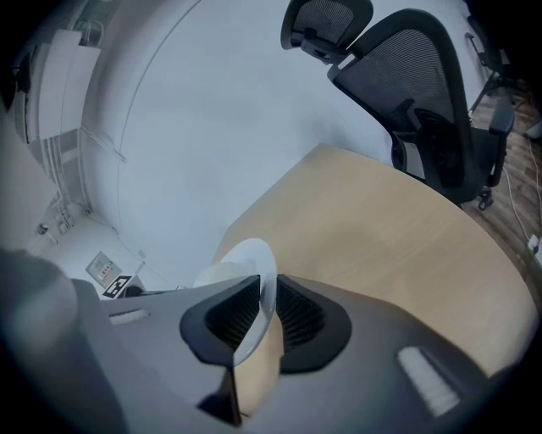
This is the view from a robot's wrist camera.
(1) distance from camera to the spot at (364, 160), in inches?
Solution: I'd estimate 11.7in.
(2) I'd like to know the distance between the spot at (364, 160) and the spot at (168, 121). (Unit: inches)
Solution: approx 43.5in
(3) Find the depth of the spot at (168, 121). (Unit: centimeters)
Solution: Somewhere near 61.8cm.
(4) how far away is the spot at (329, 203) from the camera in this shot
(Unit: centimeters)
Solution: Looks like 31.9cm.
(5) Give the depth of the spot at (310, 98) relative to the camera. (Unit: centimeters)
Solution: That's 51.1cm.
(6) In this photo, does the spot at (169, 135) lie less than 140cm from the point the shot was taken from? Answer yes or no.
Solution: yes
